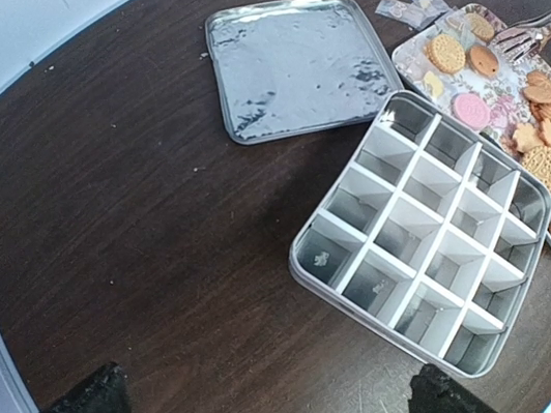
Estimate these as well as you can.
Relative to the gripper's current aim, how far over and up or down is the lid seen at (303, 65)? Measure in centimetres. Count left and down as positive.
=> [-3.6, -8.1]
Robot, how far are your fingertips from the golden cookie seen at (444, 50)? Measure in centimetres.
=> 38.4
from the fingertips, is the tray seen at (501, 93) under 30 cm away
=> No
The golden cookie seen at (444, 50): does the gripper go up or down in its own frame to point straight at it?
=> up
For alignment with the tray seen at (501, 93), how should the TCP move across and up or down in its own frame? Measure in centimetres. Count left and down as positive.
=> [-27.2, -7.3]
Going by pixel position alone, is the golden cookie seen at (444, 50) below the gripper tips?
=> No
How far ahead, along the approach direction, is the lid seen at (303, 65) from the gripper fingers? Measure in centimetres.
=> 31.8
